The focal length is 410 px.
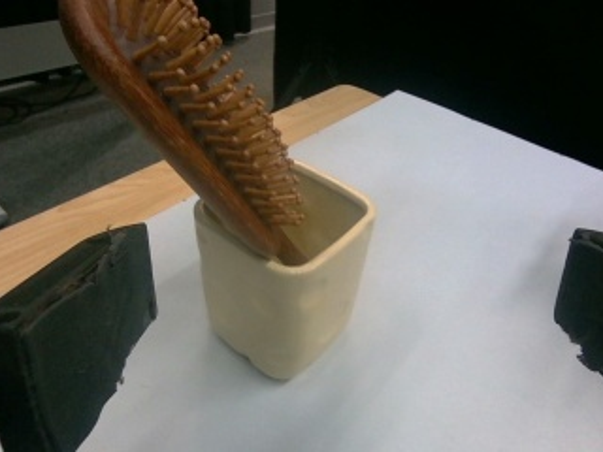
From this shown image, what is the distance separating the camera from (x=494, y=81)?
104.5cm

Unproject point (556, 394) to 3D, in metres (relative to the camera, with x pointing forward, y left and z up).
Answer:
(0.271, -0.175, -0.115)

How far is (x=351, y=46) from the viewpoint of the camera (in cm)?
141.4

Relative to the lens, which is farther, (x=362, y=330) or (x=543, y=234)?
(x=543, y=234)

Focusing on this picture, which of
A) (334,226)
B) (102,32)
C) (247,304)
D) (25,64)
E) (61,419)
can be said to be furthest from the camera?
(25,64)

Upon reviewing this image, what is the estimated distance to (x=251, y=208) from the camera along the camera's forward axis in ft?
0.569

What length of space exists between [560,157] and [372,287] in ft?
1.156

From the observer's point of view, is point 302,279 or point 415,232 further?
point 415,232

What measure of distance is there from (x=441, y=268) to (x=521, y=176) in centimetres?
20.3

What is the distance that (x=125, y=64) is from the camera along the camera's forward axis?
0.401 feet

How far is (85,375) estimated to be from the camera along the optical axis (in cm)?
6.8

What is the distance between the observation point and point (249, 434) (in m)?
0.242

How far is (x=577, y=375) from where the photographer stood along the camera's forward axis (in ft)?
0.927

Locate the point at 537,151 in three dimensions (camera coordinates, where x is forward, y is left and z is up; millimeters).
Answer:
(514, -305, 96)

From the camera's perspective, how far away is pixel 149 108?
0.421ft

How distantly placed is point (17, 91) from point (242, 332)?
2.073 meters

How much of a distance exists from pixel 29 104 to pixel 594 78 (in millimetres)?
1986

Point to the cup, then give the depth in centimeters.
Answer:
(283, 272), 19.3 centimeters
